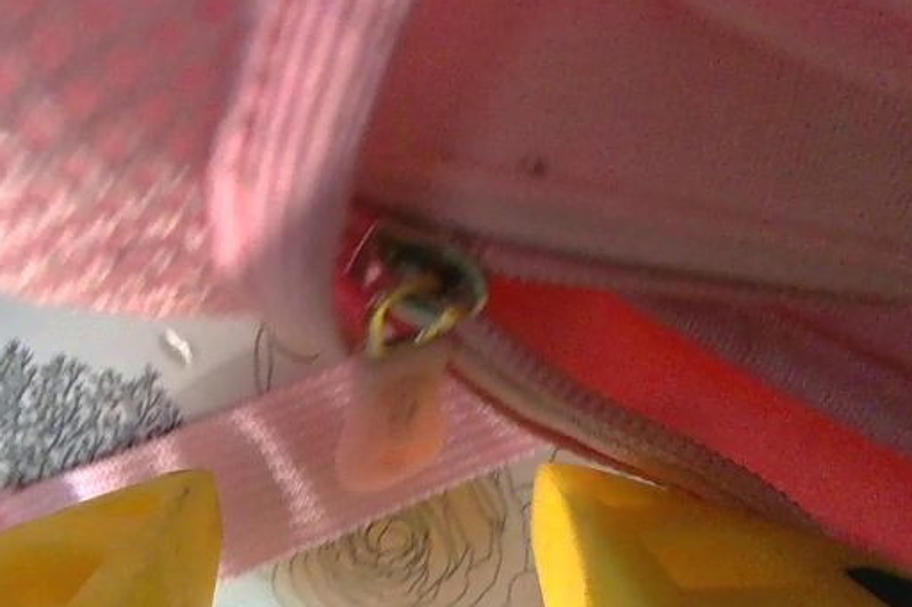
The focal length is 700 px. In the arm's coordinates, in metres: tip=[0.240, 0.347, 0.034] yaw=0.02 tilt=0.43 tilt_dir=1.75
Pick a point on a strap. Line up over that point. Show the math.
Strap: at (259, 476)
Going straight down, the gripper lands at: (383, 461)
Error right in the picture ≈ -0.020 m
Error up in the picture ≈ -0.004 m
Picture right, in the arm's axes = (cos(yaw), sin(yaw)) = (cos(0.02), sin(0.02)) = (1.000, 0.020)
Picture up, in the arm's axes = (-sin(yaw), cos(yaw)) = (-0.020, 1.000)
Move = error right * picture right + error up * picture up = -0.020 * (1.000, 0.020) + (-0.004) * (-0.020, 1.000) = (-0.020, -0.004) m
Target = tip + move = (0.240, 0.347) + (-0.020, -0.004) = (0.220, 0.343) m
Length of the move = sqrt((-0.020)^2 + (-0.004)^2) = 0.02040 m
Lined up before the move (within 0.02 m)? 0.02040 >= 0.02, so no
